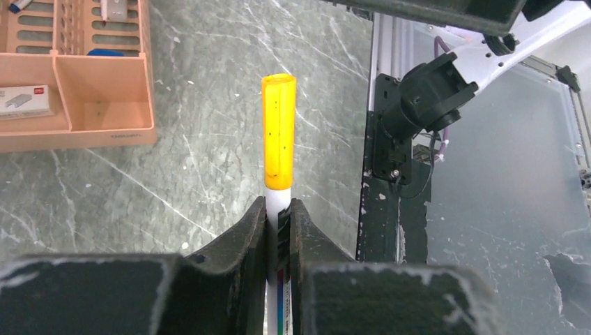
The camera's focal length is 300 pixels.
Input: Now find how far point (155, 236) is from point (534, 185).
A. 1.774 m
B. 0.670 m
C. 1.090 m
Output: B
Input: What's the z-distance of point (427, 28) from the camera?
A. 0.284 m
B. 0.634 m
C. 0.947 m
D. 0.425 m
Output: B
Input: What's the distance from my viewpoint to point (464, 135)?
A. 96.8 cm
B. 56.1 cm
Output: B
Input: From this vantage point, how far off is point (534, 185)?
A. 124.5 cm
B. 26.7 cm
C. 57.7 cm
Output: C
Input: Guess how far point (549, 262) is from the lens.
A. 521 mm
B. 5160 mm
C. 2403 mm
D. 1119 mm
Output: A
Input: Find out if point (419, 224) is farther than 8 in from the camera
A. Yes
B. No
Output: A
